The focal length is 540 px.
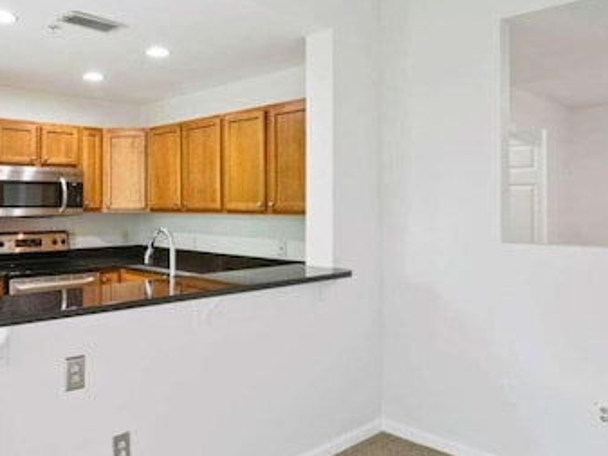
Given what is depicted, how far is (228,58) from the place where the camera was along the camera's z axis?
387cm

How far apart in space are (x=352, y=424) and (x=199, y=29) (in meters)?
2.57

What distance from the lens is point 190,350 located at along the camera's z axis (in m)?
2.44

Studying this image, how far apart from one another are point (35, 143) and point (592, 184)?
5.79 meters

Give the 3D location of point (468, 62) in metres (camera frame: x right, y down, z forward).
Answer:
(0.90, -0.96, 3.32)

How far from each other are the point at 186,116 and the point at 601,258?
143 inches

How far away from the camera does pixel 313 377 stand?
10.4 ft

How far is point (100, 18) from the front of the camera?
2868 mm

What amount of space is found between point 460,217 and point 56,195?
10.5 feet

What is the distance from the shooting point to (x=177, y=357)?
2.39 m

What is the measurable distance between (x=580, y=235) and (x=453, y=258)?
3881mm

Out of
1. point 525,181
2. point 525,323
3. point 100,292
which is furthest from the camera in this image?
point 525,181

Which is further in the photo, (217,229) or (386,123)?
(217,229)

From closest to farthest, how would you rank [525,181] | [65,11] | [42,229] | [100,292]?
1. [100,292]
2. [65,11]
3. [42,229]
4. [525,181]

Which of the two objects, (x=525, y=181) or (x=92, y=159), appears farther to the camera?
(x=525, y=181)

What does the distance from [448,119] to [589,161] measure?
3.84m

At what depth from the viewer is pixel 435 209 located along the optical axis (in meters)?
3.48

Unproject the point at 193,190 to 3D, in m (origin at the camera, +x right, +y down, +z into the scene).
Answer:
(-0.96, -0.33, 4.60)

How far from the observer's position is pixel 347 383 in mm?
3439

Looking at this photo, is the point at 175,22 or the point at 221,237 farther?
the point at 221,237

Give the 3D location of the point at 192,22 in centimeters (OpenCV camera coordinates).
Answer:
(-64, -118, 301)

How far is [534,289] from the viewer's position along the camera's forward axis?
3.18m

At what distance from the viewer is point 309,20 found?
3132 millimetres
